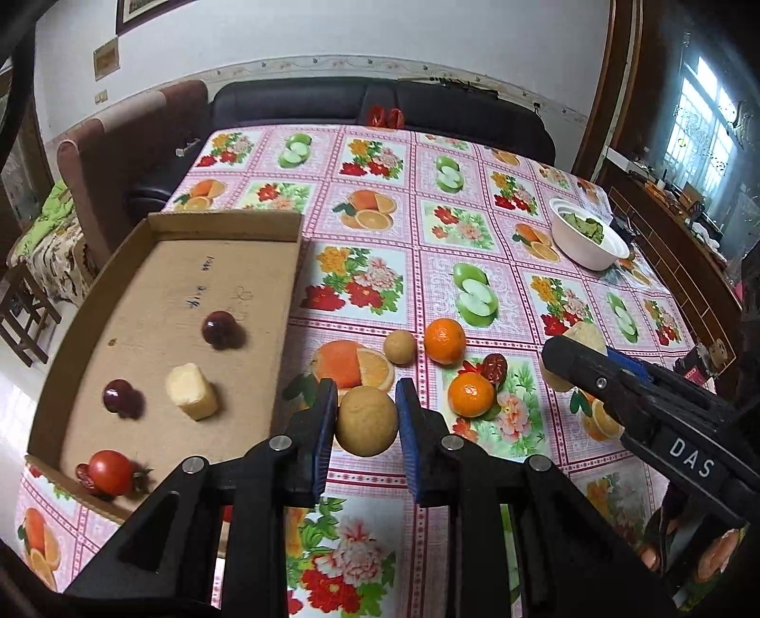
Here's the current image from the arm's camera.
**Question:** Moving the cardboard tray seen at 180,266 which way, right or left, would make it less off-centre in the picture?
**Answer:** right

**Question:** To grab the cardboard tray seen at 180,266, should the gripper move toward the right or left side of the image?
**Answer:** left

